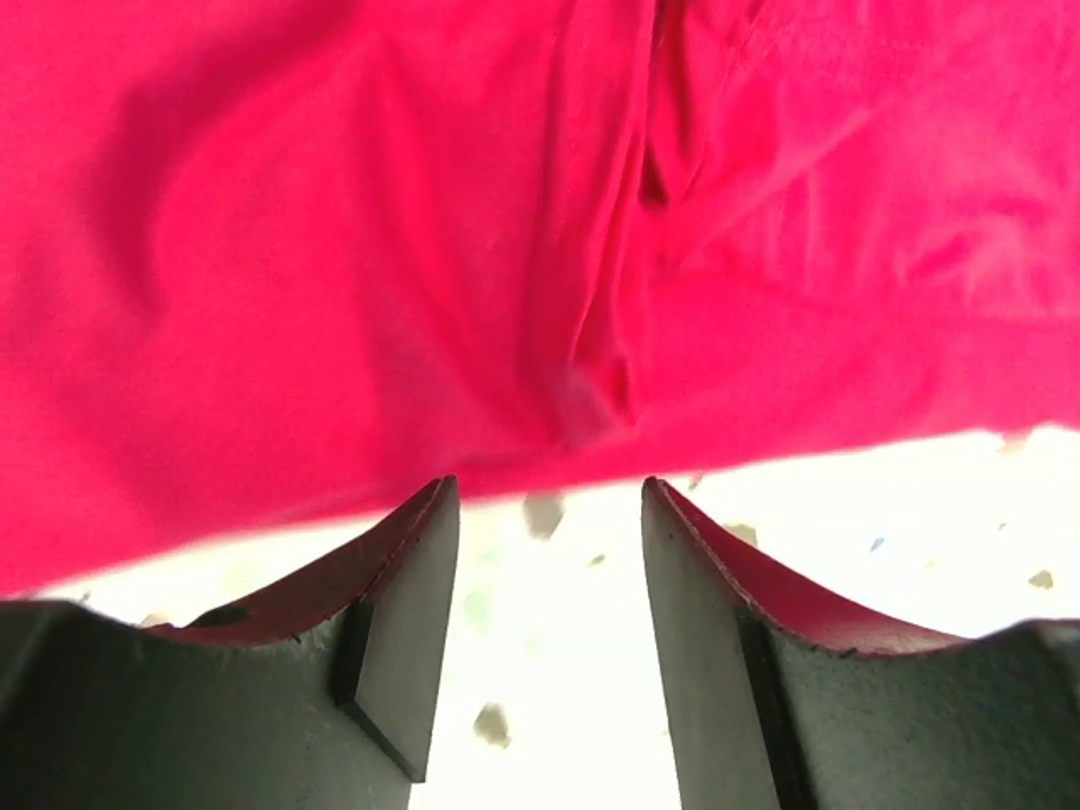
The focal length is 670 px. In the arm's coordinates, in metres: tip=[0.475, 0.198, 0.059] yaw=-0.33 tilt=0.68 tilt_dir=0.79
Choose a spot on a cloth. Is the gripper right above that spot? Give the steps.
Cloth: pixel (343, 252)
Going straight down, the gripper lands at: (503, 446)
Offset right in the picture: about -0.038 m
Offset up in the picture: about 0.052 m
Picture right, in the arm's axes = (cos(yaw), sin(yaw)) = (cos(-0.33), sin(-0.33)) = (0.946, -0.324)
Picture up, in the arm's axes = (-sin(yaw), cos(yaw)) = (0.324, 0.946)
Move = offset right * picture right + offset up * picture up = -0.038 * (0.946, -0.324) + 0.052 * (0.324, 0.946) = (-0.019, 0.062) m
New position = tip + move = (0.475, 0.198) + (-0.019, 0.062) = (0.456, 0.260) m
Distance to move = sqrt((-0.019)^2 + 0.062^2) = 0.065 m
Lined up (within 0.02 m)? 0.065 >= 0.02, so no
